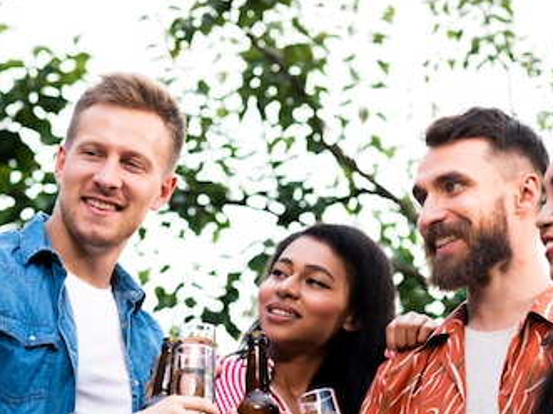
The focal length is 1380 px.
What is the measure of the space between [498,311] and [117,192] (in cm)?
118

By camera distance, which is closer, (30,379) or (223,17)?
(30,379)

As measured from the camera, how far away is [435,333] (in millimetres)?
3983

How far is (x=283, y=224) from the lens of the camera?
6.26 m

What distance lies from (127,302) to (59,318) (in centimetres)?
37

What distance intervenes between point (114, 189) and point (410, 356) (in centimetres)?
101

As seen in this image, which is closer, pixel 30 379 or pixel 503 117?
pixel 30 379

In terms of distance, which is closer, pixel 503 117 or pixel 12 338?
pixel 12 338

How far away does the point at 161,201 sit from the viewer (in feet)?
14.4

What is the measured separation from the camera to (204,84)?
256 inches

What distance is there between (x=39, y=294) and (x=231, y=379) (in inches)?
33.0

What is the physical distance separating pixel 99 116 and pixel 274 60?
7.68ft

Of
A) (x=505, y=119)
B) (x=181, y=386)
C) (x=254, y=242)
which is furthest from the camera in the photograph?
(x=254, y=242)

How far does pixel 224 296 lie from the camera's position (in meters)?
6.01

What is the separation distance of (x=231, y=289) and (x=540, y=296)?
7.70 feet

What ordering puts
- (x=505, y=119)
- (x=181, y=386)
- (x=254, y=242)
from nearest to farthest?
(x=181, y=386)
(x=505, y=119)
(x=254, y=242)

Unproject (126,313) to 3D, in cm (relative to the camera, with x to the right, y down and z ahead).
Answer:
(-45, 32, 413)

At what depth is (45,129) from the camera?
20.5 feet

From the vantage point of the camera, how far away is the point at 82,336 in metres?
3.95

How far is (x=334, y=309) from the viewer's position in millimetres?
4698

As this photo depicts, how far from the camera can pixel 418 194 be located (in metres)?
4.46

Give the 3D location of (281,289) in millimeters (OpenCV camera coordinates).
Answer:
(17, 282, 4701)

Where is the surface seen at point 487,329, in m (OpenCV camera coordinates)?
(0.62, 0.36, 4.05)
